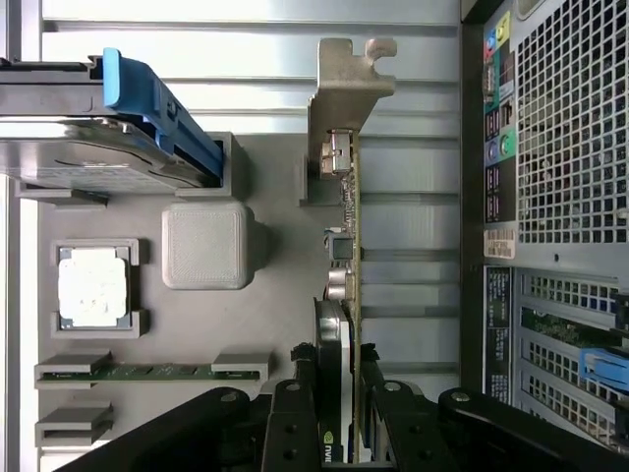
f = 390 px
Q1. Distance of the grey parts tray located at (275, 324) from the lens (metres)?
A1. 0.266 metres.

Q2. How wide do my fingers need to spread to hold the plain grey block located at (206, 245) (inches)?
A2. Just about 1.1 inches.

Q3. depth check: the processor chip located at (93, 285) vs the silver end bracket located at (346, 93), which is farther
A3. The more distant is the processor chip.

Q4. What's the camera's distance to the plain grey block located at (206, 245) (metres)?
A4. The plain grey block located at (206, 245) sits about 0.124 metres away.

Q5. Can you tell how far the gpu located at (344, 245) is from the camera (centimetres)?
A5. The gpu located at (344, 245) sits about 14.8 centimetres away.

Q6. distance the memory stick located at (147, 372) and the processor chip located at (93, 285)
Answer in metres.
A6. Roughly 0.066 metres in a straight line.

